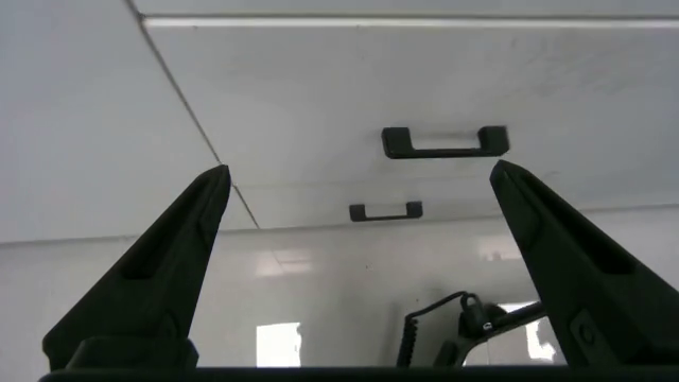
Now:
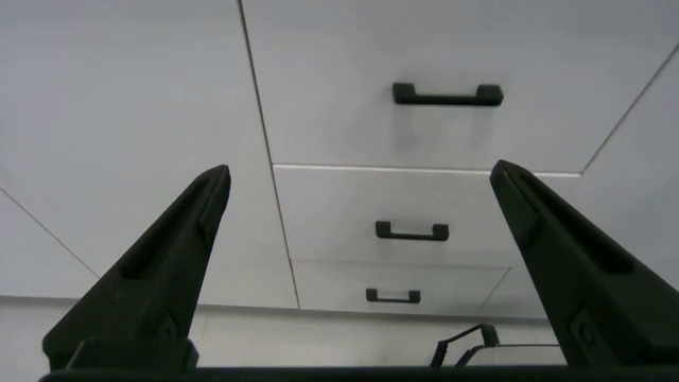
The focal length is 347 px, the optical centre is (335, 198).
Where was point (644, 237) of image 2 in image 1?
out of view
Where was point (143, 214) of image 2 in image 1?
out of view
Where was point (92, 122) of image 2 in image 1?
out of view
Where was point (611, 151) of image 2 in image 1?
out of view
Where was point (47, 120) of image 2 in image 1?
out of view
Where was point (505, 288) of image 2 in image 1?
hidden
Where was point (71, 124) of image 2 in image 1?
out of view
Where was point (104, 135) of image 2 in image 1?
out of view
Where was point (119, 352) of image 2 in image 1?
on the gripper
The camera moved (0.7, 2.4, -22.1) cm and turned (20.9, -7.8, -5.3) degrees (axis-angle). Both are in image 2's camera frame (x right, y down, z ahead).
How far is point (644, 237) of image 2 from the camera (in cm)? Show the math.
Same point in image 1: out of view, so can't triangulate
Estimated depth: about 48.9 cm
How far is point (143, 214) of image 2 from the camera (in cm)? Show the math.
Same point in image 1: out of view, so can't triangulate
Estimated depth: about 48.9 cm
